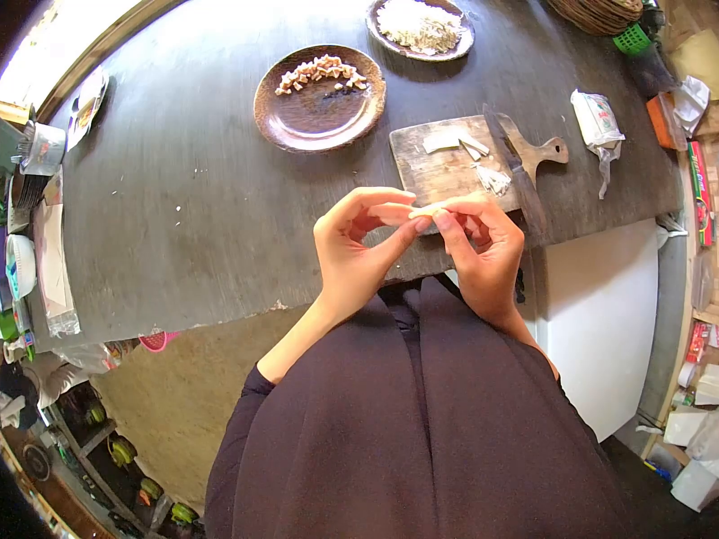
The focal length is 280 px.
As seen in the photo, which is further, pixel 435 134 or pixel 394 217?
pixel 435 134

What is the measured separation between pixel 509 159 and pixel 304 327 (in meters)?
0.372

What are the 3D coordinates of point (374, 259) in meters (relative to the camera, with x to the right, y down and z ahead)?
(0.012, -0.008, 0.225)

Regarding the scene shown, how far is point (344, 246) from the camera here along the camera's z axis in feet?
0.734

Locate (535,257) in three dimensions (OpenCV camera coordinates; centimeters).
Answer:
(39.2, -2.5, 53.2)

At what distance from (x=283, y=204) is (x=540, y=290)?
0.557 meters

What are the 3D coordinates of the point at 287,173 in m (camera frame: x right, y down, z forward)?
(-0.107, -0.139, 0.379)

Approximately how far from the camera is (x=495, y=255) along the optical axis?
0.691 ft

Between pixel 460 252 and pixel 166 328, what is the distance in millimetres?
506

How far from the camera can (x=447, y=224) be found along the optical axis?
0.699ft

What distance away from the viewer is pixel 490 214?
0.659ft

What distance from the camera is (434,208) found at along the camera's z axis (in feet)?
0.711

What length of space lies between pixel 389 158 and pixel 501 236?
0.761 feet

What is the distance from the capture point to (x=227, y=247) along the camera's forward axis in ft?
1.297

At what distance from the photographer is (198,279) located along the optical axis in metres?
0.403

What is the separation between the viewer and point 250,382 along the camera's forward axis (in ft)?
1.101

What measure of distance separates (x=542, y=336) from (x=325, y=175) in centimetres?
58.5

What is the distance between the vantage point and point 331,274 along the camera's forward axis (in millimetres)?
239

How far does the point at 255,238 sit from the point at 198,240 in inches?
4.14
